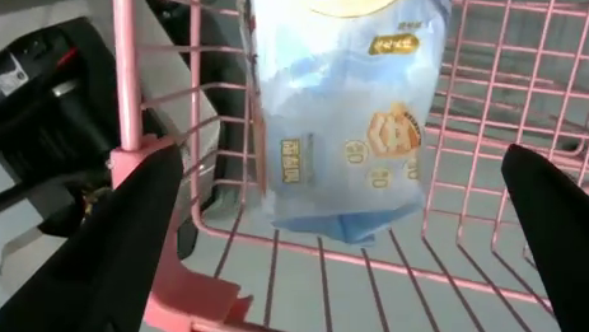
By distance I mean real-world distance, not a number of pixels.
The straight-line distance between point (180, 279) and point (207, 326) is 2.7 centimetres.
The straight-line distance between point (216, 316) and point (166, 303) is 2.2 centimetres.
The straight-line distance between point (216, 298) and point (213, 311) is 0.8 centimetres.
Point (213, 311) sits 17.8 centimetres from the camera.
As far as I can tell, point (216, 316) is 17.7 centimetres from the camera.
